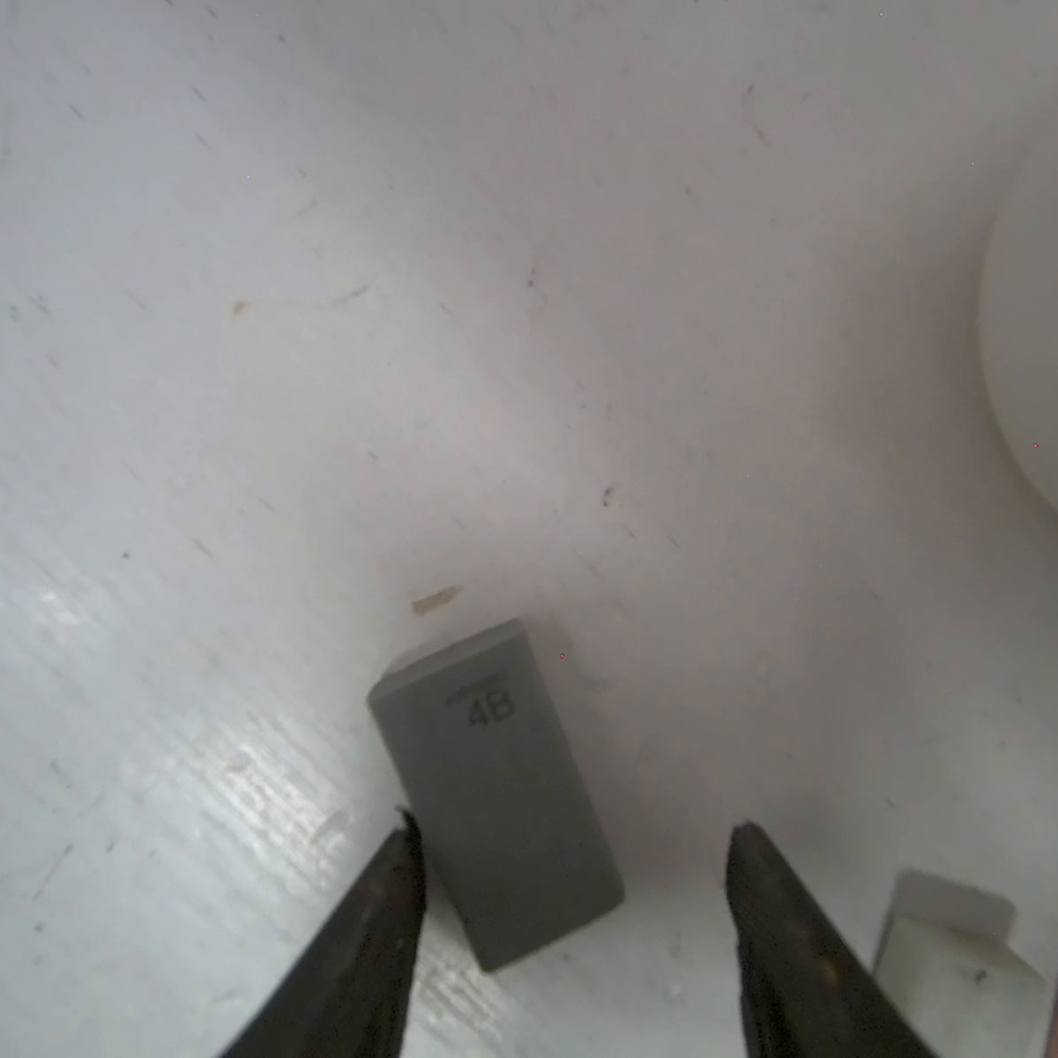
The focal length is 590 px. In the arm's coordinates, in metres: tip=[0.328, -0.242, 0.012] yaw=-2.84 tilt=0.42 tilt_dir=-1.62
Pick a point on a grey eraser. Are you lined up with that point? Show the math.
Grey eraser: pixel (516, 846)
Going straight down, the gripper lands at: (569, 852)
Gap right in the picture ~ -0.009 m
Gap up in the picture ~ 0.004 m
Picture right, in the arm's axes = (cos(yaw), sin(yaw)) = (cos(-2.84), sin(-2.84)) = (-0.955, -0.297)
Picture up, in the arm's axes = (-sin(yaw), cos(yaw)) = (0.297, -0.955)
Move = gap right * picture right + gap up * picture up = -0.009 * (-0.955, -0.297) + 0.004 * (0.297, -0.955) = (0.010, -0.001) m
New position = tip + move = (0.328, -0.242) + (0.010, -0.001) = (0.338, -0.243) m
Distance to move = sqrt(0.010**2 + (-0.001)**2) = 0.010 m
Lined up (within 0.02 m)? 0.010 < 0.02, so yes
